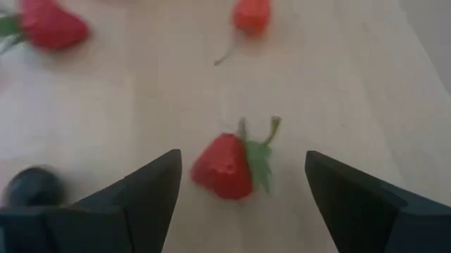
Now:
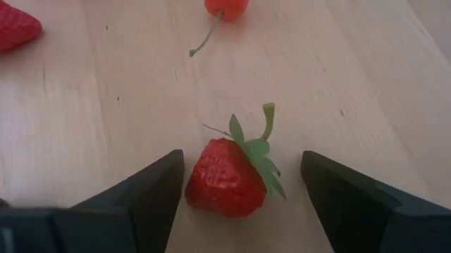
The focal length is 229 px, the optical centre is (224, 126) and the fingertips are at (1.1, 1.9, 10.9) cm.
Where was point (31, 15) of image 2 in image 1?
[83, 20]
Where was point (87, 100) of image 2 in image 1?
[124, 97]
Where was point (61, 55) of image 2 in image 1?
[104, 55]
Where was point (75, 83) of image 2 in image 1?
[115, 82]
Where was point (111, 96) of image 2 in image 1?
[144, 95]
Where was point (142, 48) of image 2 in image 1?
[174, 54]
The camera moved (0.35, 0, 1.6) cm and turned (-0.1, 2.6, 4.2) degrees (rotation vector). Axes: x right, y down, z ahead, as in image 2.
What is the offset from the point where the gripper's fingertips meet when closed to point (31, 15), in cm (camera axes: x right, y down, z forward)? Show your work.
In image 1: (83, 20)
Lens distortion: small
With the camera's turn undone = (83, 20) rotated by (0.1, -2.6, -4.2) degrees = (60, 28)
Shift in x = 60 - 31 = 29 px
Pixels from centre = 60 - 224 = -164 px
Depth = (focal length * move right - pixels from centre * move ahead) / shift = (229 * 0.35 - (-164) * 1.6) / 29 = (80.15 - (-262.4)) / 29 = 342.55 / 29 = 11.8 cm
Right of the camera ≈ -10.1 cm
Down from the camera ≈ -5.8 cm
Offset = (right, down, depth) - fingertips = (-10.1, -5.8, 11.8) - (1.1, 1.9, 10.9) = (-11.2, -7.7, 0.9) cm
Between the fingers? no
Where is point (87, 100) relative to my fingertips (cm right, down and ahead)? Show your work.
In image 1: (124, 97)
Lens distortion: small
With the camera's turn undone = (124, 97) rotated by (0.1, -2.6, -4.2) degrees = (109, 104)
Shift in x = 109 - 87 = 22 px
Pixels from centre = 109 - 224 = -115 px
Depth = (focal length * move right - pixels from centre * move ahead) / shift = (229 * 0.35 - (-115) * 1.6) / 22 = (80.15 - (-184)) / 22 = 264.15 / 22 = 12.0 cm
Right of the camera = (x - centre x) * depth / focal length = (87 - 224) * 12.0 / 229 = -7.2 cm
Down from the camera = (y - centre y) * depth / focal length = (100 - 126) * 12.0 / 229 = -1.4 cm
Offset = (right, down, depth) - fingertips = (-7.2, -1.4, 12.0) - (1.1, 1.9, 10.9) = (-8.3, -3.3, 1.1) cm
Between the fingers? no
